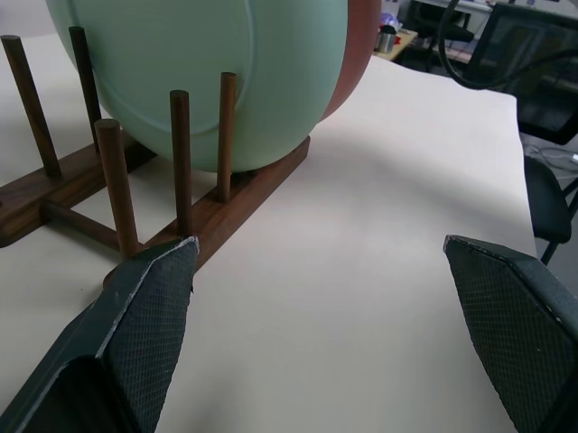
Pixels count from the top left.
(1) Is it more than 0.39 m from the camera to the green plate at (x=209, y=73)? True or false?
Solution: false
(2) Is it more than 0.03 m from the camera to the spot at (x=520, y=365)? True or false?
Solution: true
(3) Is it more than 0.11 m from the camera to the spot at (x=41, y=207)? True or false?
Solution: true
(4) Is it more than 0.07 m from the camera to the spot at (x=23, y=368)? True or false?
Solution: true
